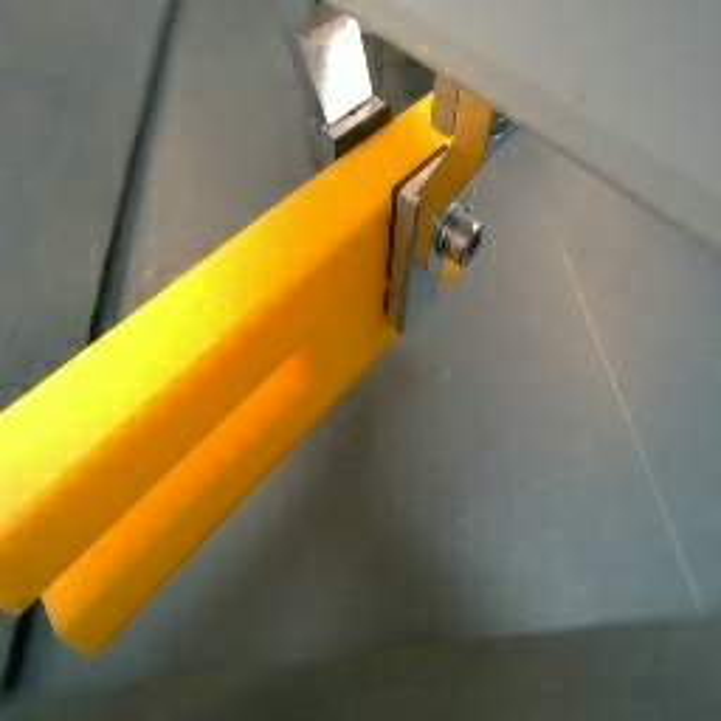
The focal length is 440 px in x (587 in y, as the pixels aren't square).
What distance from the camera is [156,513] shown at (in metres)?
0.11

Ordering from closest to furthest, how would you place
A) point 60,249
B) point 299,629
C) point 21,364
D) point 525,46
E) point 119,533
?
point 525,46 → point 119,533 → point 299,629 → point 21,364 → point 60,249

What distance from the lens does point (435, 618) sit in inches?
6.41

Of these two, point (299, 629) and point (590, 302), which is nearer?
point (299, 629)

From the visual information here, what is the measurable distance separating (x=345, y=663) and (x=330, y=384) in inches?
2.79

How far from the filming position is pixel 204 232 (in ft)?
0.85

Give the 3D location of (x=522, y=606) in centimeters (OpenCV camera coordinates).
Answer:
(6.3, 6.8, 16.3)

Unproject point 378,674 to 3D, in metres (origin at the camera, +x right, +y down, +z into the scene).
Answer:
(0.009, 0.075, 0.141)

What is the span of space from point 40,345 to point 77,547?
14.2cm

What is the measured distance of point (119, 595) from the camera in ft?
0.36

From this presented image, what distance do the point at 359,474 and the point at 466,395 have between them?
57 mm

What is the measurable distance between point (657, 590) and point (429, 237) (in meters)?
0.14

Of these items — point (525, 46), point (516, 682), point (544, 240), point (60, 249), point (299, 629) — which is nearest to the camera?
point (525, 46)

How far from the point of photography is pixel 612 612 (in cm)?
16.1

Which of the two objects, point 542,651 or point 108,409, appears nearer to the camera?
point 108,409

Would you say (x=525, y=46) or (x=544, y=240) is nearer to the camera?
(x=525, y=46)

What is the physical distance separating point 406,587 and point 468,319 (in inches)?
4.12

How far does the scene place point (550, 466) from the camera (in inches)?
7.35

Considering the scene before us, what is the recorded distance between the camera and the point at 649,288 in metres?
0.23

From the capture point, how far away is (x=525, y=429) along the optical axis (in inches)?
7.67

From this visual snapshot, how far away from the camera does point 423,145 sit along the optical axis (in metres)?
0.13

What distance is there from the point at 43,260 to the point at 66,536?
17.0 cm

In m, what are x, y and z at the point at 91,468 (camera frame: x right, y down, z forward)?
(-0.051, 0.015, 0.085)
